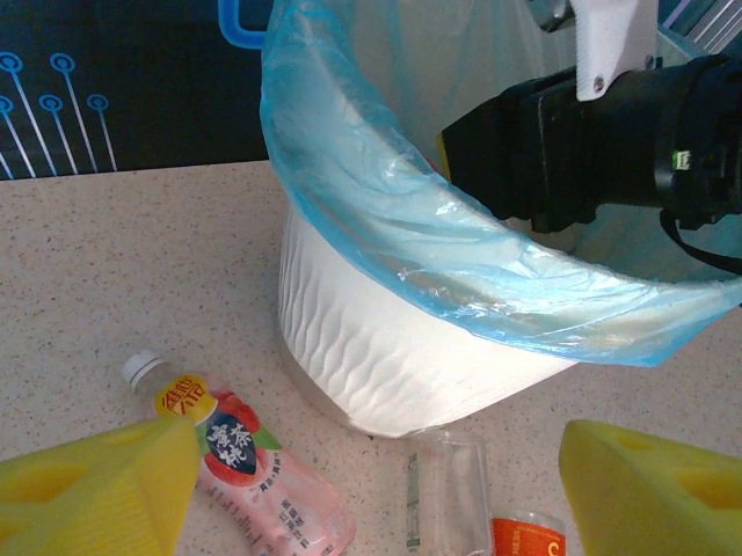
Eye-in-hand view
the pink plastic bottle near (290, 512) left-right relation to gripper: left
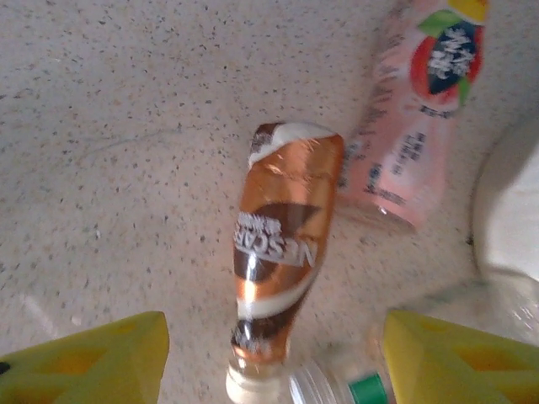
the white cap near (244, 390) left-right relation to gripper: left
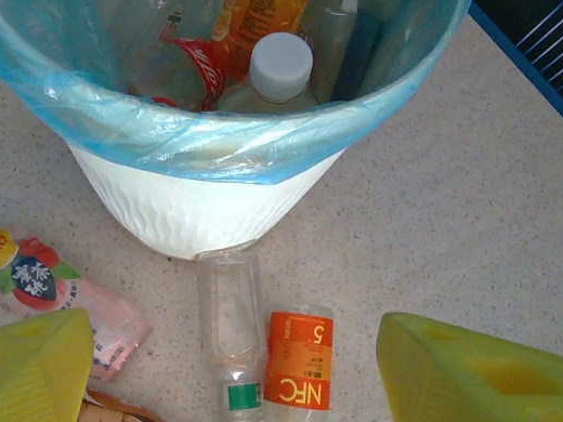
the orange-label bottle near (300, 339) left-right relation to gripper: right
